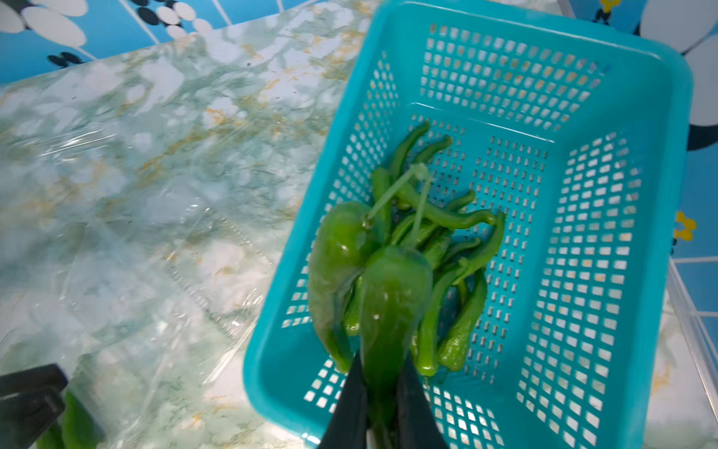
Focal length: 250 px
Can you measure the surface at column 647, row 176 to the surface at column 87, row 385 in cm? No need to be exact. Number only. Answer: 57
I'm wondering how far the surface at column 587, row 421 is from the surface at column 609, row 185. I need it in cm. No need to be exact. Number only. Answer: 17
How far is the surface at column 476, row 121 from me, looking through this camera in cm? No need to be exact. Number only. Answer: 30
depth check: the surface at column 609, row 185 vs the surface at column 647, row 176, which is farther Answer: surface at column 609, row 185
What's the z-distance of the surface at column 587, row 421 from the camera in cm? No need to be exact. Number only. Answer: 17
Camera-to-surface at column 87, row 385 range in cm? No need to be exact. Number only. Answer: 30
